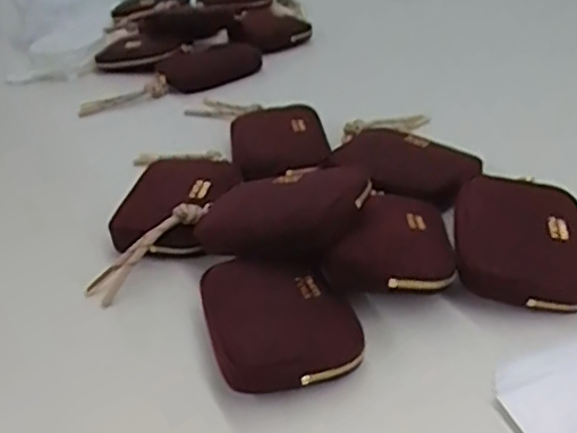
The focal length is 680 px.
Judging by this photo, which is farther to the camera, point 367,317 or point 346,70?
point 346,70

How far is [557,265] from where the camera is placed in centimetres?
41.1

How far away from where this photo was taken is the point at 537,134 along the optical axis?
1.04 m

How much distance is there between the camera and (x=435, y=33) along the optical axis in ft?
3.32

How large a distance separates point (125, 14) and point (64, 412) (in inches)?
24.47

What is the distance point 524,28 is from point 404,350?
2.766 feet

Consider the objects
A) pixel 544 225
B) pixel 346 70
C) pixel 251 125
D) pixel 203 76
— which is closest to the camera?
pixel 544 225

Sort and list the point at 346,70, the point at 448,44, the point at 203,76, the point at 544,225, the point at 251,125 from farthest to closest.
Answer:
1. the point at 448,44
2. the point at 346,70
3. the point at 203,76
4. the point at 251,125
5. the point at 544,225

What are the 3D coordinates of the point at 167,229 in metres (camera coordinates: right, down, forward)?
(-0.085, 0.009, 0.474)

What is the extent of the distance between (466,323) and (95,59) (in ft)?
1.90

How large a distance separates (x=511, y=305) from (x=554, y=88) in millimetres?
778

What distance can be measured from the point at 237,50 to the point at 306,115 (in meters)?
0.25

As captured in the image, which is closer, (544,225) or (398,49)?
(544,225)

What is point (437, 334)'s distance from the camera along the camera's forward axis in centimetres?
38.6

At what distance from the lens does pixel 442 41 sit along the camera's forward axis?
1022 millimetres

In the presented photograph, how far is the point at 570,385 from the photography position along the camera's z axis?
348mm

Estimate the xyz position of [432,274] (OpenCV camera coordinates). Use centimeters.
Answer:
(8.8, 3.6, 41.1)

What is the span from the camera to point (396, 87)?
3.255 ft

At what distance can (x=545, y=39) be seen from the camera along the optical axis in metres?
1.08

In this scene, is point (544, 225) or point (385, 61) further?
point (385, 61)

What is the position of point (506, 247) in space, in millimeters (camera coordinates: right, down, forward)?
(136, 20, 423)

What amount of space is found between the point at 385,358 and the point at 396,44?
692 mm

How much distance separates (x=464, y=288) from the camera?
40.8 centimetres
